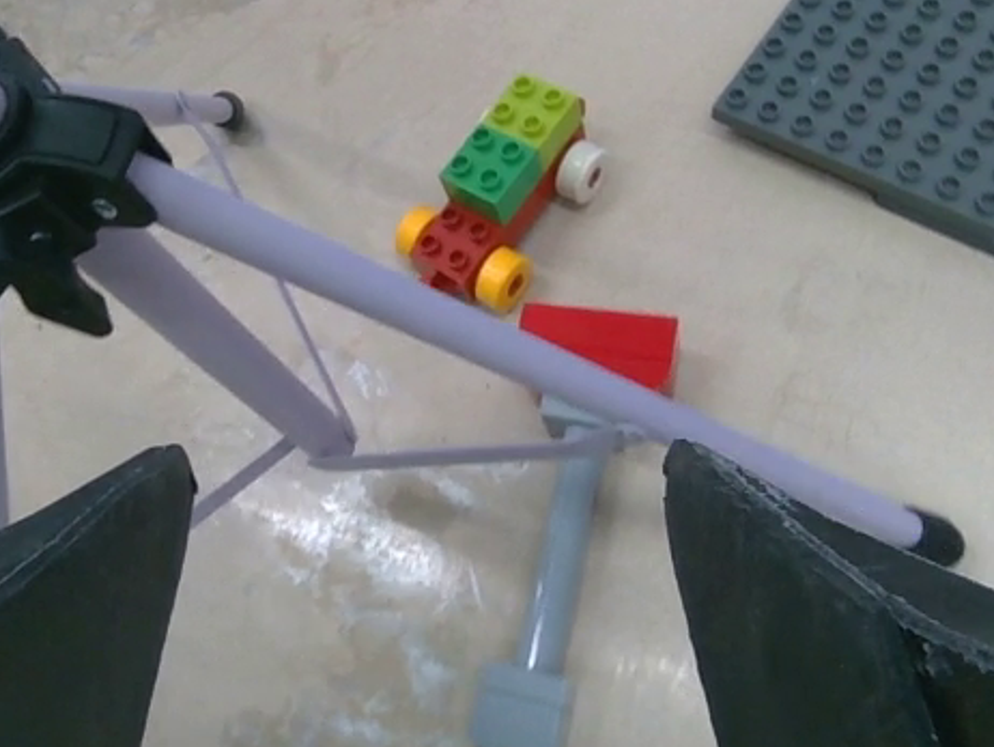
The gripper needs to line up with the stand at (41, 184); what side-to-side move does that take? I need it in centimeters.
For the fingers to line up with the stand at (41, 184), the hand should shift 7.7cm to the left.
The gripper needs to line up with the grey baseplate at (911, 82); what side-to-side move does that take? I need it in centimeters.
For the fingers to line up with the grey baseplate at (911, 82), the hand should shift 21.1cm to the right.
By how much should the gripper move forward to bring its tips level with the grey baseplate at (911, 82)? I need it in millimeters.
The forward offset of the grey baseplate at (911, 82) from the gripper's fingertips along the gripper's axis is 277mm.
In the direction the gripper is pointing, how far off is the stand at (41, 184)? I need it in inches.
Ignoring sideways offset, the stand at (41, 184) is ahead of the fingertips along the gripper's pointing direction by 2.8in.
